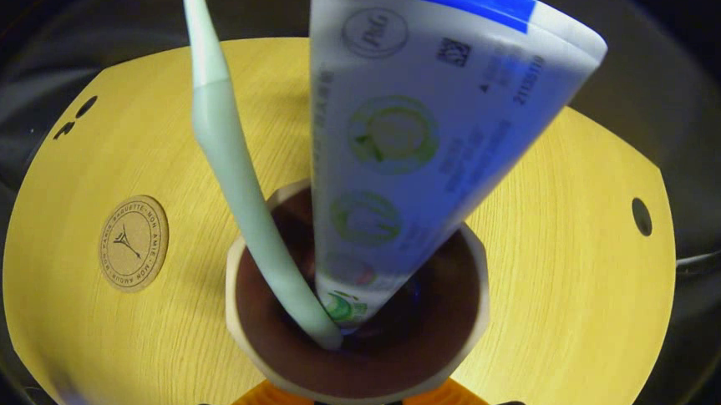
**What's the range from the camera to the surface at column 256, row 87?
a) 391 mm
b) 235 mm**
b)

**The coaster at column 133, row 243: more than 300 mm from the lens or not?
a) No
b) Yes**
a)

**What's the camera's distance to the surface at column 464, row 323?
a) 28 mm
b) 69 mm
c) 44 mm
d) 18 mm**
b)

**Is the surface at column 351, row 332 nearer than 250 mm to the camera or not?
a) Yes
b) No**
a)

